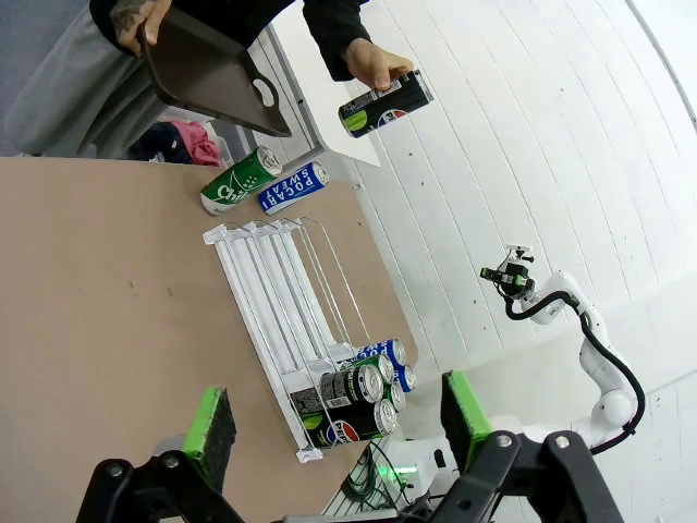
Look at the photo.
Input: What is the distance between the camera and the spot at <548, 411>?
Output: about 76.0 in
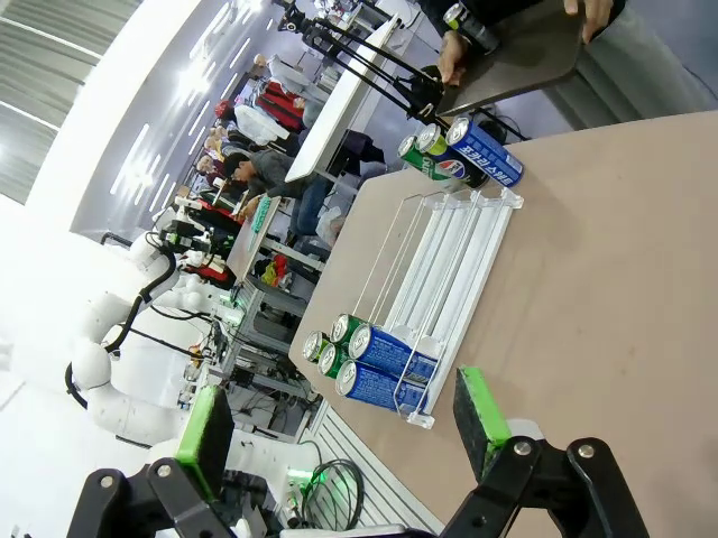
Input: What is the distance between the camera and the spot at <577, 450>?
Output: about 3.6 in
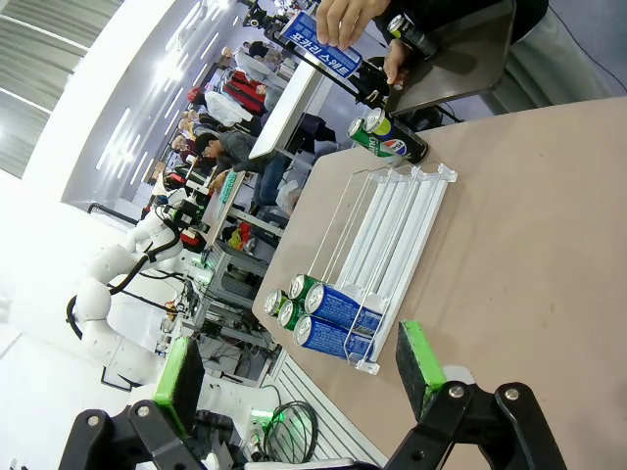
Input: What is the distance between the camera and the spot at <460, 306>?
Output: about 18.8 in
